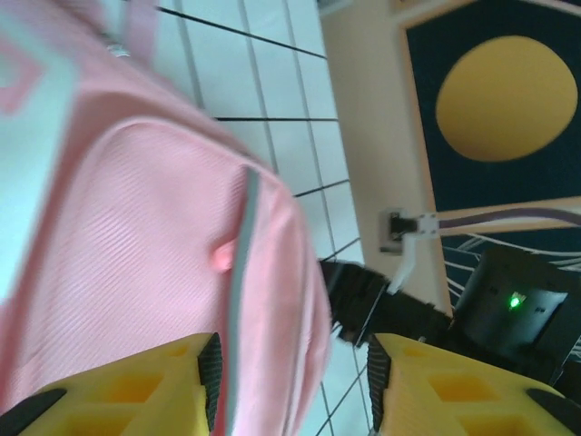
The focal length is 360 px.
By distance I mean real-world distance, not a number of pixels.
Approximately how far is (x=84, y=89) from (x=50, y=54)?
1.8 cm

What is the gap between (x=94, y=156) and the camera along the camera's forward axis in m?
0.16

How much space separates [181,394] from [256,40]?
448 mm

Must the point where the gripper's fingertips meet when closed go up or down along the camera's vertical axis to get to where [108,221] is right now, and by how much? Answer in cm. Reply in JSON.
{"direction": "up", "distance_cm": 3.4}

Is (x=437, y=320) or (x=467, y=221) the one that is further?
(x=467, y=221)

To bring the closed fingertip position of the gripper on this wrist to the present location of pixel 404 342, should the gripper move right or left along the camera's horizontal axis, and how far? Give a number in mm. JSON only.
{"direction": "right", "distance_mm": 26}

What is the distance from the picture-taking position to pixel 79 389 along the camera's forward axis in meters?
0.06

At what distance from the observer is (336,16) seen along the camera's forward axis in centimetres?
63.1

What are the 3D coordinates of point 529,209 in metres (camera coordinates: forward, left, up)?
(0.540, -0.366, 0.016)

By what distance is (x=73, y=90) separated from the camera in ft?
0.50

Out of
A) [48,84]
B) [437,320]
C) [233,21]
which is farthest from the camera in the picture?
[233,21]

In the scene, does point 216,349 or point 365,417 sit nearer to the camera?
point 216,349

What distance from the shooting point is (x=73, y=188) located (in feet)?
0.49

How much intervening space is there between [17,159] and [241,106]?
29.2 cm

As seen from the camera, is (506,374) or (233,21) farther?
(233,21)

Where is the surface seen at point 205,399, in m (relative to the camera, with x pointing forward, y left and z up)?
(0.080, 0.019, -0.040)

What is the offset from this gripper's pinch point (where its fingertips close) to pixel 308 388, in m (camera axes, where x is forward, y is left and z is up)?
(0.152, -0.012, -0.081)

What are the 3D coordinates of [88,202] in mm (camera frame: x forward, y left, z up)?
(154, 87, 8)

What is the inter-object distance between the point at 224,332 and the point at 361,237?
468 mm

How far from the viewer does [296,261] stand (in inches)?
9.43

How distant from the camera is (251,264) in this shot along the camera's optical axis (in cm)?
22.1

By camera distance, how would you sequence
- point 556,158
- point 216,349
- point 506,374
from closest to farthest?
point 506,374 → point 216,349 → point 556,158

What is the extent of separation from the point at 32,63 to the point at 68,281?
86mm

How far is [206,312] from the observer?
7.75 inches

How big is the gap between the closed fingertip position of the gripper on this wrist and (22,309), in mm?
106

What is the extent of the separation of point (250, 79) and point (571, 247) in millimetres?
513

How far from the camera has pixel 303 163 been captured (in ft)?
1.62
